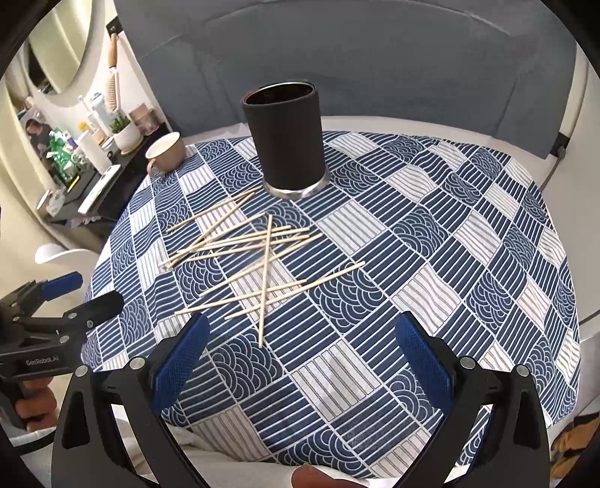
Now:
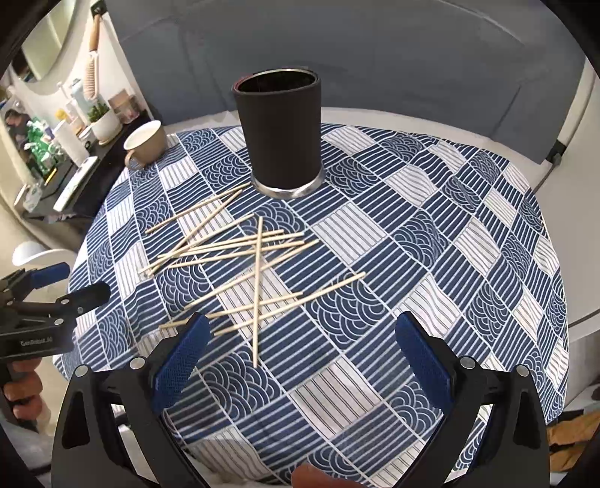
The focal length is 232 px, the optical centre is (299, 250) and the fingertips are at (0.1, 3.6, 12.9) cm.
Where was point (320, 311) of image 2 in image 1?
[322, 297]
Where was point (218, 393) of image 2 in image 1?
[225, 373]
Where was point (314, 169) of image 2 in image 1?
[318, 171]
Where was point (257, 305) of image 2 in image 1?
[265, 292]
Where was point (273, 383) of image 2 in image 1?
[276, 364]
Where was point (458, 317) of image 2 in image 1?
[459, 304]
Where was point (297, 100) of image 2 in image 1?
[298, 109]
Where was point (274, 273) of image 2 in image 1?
[281, 264]
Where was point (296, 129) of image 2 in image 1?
[298, 135]
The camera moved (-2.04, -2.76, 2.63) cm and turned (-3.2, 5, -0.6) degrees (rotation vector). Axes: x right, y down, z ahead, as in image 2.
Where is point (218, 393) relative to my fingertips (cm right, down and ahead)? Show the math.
Match in image 1: (225, 373)
Lens distortion: too large to triangulate
Depth by eye ≈ 21.4 cm
Right of the camera ≈ -9.2 cm
Down from the camera ≈ 16.2 cm
From the fingertips = (right, down, depth) − fingertips = (-9.2, 16.2, 21.4) − (0.1, 3.6, 12.9) = (-9.3, 12.6, 8.5) cm
Would the fingertips close on that exact spot? no
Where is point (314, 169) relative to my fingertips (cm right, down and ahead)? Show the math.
Match in image 1: (318, 171)
Lens distortion: small
Corrected for the turn = (318, 171) rotated by (3.2, -5, 0.6) degrees = (299, 157)
Disparity in x = 299 − 314 = -15 px
Pixels from centre = 299 − 299 = 0 px
Depth = (focal length × move right − pixels from centre × move ahead) ÷ disparity = (232 × (-2.04) − 0 × 2.63) ÷ (-15) = (-473.28 − 0) ÷ (-15) = -473.28 ÷ (-15) = 31.6 cm
Right of the camera ≈ 2.1 cm
Down from the camera ≈ -11.5 cm
From the fingertips = (right, down, depth) − fingertips = (2.1, -11.5, 31.6) − (0.1, 3.6, 12.9) = (2.0, -15.1, 18.7) cm
Would the fingertips close on that exact spot? no
